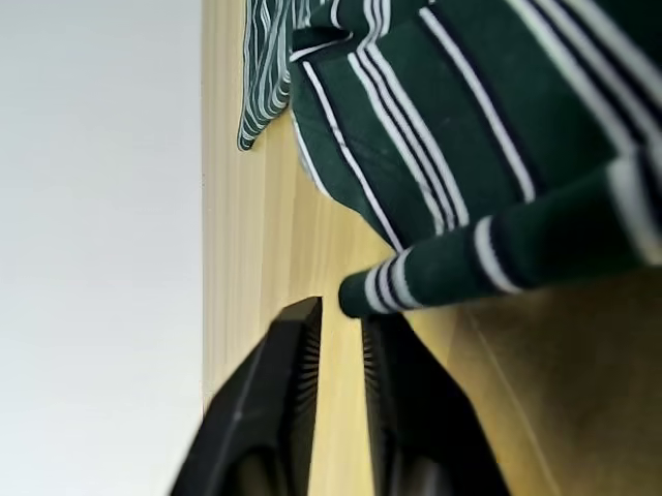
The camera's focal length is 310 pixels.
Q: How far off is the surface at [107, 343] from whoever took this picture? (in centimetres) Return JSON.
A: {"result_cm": 58.1}
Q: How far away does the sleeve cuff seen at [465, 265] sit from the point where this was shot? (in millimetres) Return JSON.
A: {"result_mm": 65}
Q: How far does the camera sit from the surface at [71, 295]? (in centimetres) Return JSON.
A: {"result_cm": 53.3}
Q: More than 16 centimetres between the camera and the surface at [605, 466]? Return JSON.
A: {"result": false}
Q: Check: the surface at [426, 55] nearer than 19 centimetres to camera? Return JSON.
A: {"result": true}
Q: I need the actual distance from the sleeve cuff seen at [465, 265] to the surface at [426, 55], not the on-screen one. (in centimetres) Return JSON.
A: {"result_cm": 6.1}
